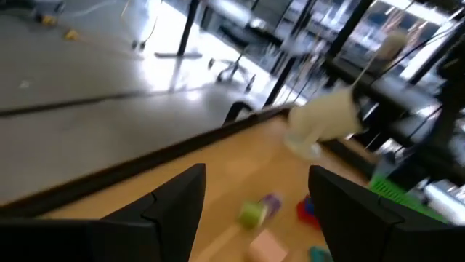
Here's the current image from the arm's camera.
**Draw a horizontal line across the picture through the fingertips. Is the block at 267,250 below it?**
Yes.

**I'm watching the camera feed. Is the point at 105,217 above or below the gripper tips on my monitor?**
In the photo, the point at 105,217 is below the gripper tips.

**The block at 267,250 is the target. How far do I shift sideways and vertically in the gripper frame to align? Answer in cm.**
The gripper should go 3 centimetres to the right and 20 centimetres down.

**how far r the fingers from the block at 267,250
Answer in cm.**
I estimate 25 centimetres.

